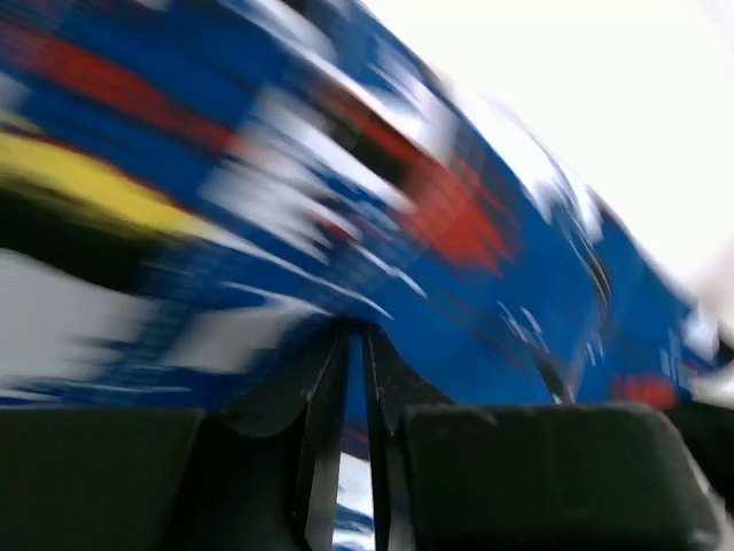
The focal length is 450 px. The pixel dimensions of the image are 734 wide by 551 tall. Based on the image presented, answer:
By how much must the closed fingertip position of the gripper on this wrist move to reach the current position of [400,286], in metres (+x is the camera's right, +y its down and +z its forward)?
(0.016, -0.015, 0.003)

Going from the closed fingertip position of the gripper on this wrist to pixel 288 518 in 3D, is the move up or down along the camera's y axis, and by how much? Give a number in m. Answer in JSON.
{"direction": "down", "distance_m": 0.019}

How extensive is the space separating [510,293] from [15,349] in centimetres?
16.2

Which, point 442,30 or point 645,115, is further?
point 645,115

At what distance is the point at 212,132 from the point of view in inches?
4.54

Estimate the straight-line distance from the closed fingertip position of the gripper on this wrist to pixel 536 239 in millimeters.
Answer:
86

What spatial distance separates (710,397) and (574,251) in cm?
19.0

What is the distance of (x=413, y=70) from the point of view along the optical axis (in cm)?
13.7

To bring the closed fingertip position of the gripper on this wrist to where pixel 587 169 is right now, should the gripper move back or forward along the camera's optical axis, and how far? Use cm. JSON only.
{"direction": "forward", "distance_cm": 3.9}

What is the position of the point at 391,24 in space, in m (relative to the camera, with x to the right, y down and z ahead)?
(0.006, -0.075, 0.129)

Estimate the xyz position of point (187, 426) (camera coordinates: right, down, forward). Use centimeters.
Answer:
(-1.5, 1.2, 3.6)

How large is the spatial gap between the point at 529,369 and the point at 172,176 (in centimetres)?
16.4

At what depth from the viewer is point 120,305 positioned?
0.119m

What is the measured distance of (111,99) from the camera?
0.345ft

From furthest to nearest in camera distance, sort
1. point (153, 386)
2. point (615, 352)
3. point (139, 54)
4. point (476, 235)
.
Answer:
1. point (615, 352)
2. point (476, 235)
3. point (153, 386)
4. point (139, 54)

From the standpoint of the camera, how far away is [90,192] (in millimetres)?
108

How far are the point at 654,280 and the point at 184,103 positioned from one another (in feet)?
0.802

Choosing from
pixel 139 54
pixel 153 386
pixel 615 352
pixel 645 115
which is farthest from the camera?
pixel 615 352

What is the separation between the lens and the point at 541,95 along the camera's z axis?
0.161 m

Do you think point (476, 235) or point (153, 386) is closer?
point (153, 386)

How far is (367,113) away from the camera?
0.435 feet

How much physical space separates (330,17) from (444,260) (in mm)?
83

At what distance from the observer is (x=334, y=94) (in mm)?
127

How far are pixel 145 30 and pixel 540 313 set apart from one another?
0.173 meters

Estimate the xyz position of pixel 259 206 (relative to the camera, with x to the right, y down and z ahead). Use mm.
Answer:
(-31, -21, 126)

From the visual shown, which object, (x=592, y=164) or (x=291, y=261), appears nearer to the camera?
(x=291, y=261)

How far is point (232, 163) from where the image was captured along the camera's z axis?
0.392ft
